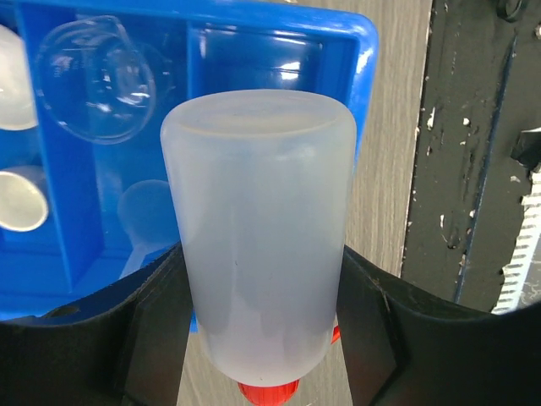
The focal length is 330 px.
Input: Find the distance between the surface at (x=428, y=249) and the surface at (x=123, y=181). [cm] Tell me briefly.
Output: ~27.7 centimeters
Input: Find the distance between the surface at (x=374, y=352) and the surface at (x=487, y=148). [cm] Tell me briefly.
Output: ~25.0 centimeters
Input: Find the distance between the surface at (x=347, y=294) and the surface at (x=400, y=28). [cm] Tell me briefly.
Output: ~20.0 centimeters
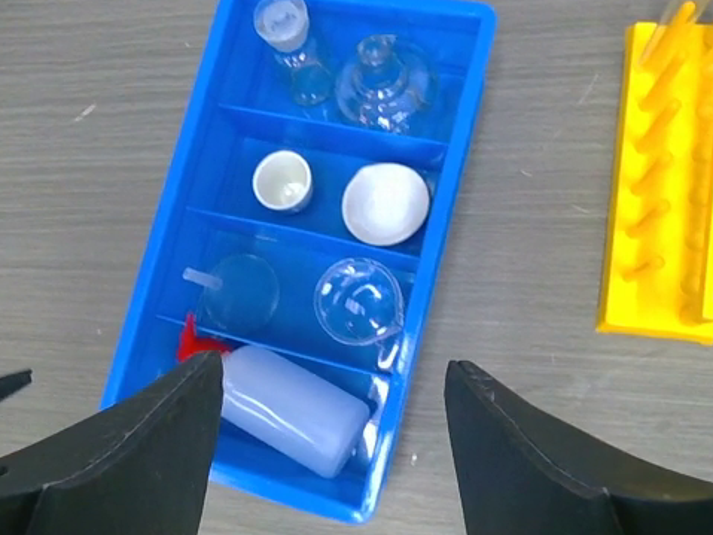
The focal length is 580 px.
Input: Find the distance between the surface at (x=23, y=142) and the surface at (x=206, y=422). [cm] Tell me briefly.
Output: ~51.7 centimeters
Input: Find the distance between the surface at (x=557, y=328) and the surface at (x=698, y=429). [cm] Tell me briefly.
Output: ~11.6 centimeters
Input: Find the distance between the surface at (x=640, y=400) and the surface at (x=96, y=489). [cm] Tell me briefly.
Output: ~41.7 centimeters
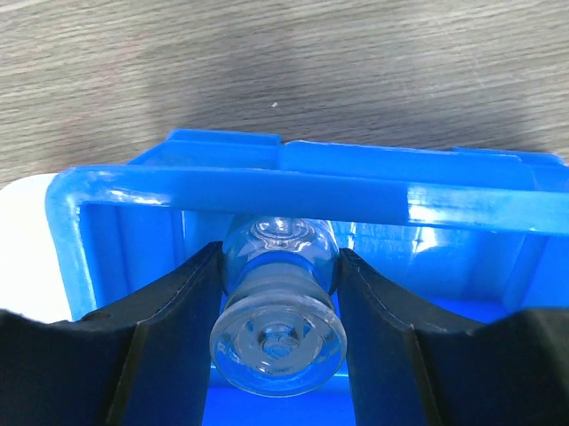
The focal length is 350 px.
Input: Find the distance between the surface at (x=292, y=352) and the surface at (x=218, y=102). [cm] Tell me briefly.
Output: ~11.5 centimeters
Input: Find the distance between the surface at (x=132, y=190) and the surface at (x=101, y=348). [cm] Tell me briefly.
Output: ~5.0 centimeters
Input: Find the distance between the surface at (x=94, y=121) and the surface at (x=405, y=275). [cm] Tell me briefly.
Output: ~17.9 centimeters
